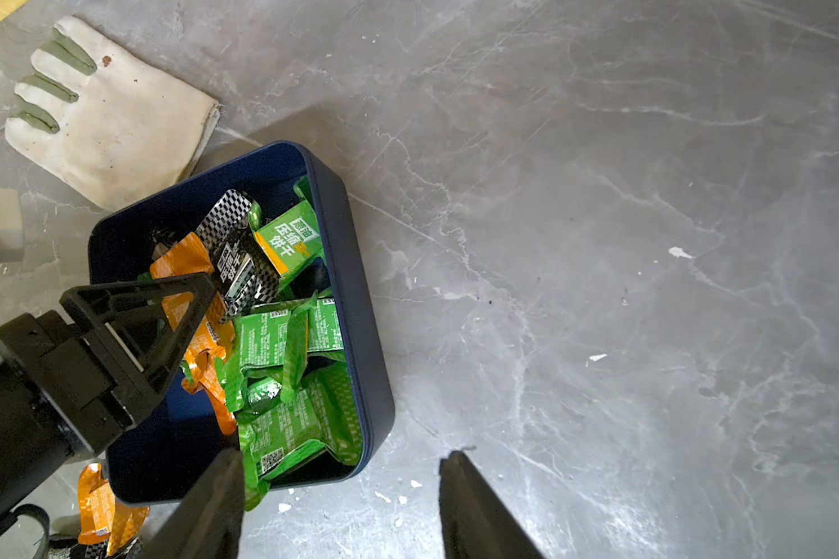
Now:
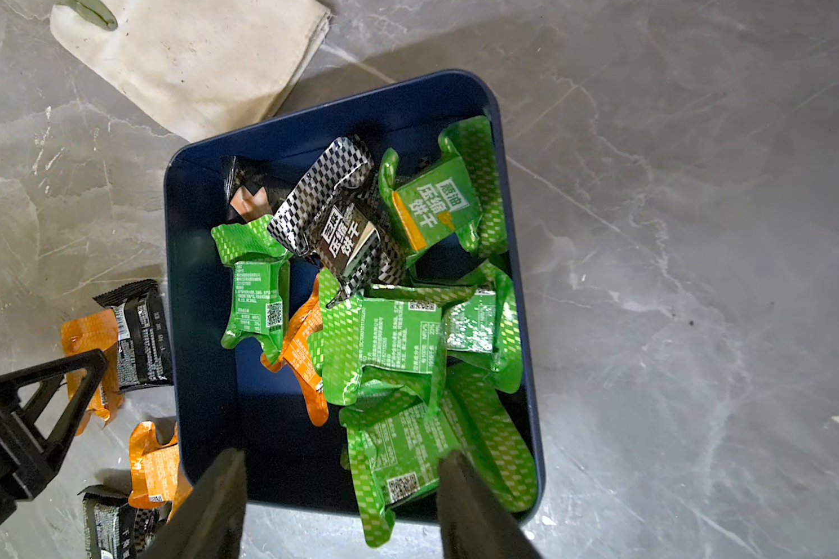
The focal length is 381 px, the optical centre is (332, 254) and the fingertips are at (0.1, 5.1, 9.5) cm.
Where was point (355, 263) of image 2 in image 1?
[238, 286]
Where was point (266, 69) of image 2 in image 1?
[175, 150]
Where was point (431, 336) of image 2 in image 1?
[284, 334]
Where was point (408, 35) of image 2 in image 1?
[276, 114]
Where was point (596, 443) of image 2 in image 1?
[441, 410]
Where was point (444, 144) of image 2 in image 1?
[297, 191]
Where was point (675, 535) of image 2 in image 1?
[505, 474]
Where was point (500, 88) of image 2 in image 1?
[344, 145]
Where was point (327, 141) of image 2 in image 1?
[222, 199]
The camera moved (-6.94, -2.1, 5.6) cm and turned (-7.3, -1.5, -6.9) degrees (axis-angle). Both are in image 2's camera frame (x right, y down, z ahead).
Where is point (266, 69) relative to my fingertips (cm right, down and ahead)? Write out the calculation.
Same point in image 1: (175, 150)
Lens distortion: small
Corrected for the turn = (175, 150) rotated by (7.3, 1.5, 6.9) degrees = (196, 79)
Shift in x = 196 − 266 = -70 px
Pixels from centre = 196 − 332 = -136 px
Depth = (focal length × move right − pixels from centre × move ahead) / shift = (381 × (-6.94) − (-136) × 5.6) / (-70) = (-2644.14 − (-761.6)) / (-70) = -1882.54 / (-70) = 26.9 cm
Right of the camera ≈ -4.6 cm
Down from the camera ≈ -12.2 cm
Offset = (right, down, depth) − fingertips = (-4.6, -12.2, 26.9) − (0.1, 5.1, 9.5) = (-4.7, -17.3, 17.4) cm
Between the fingers? no
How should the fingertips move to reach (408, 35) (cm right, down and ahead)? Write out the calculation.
Same point in image 1: (276, 114)
Lens distortion: small
Corrected for the turn = (276, 114) rotated by (7.3, 1.5, 6.9) degrees = (304, 51)
Shift in x = 304 − 408 = -104 px
Pixels from centre = 304 − 332 = -28 px
Depth = (focal length × move right − pixels from centre × move ahead) / shift = (381 × (-6.94) − (-28) × 5.6) / (-104) = (-2644.14 − (-156.8)) / (-104) = -2487.34 / (-104) = 23.9 cm
Right of the camera ≈ 4.7 cm
Down from the camera ≈ -12.9 cm
Offset = (right, down, depth) − fingertips = (4.7, -12.9, 23.9) − (0.1, 5.1, 9.5) = (4.6, -18.0, 14.4) cm
Between the fingers? no
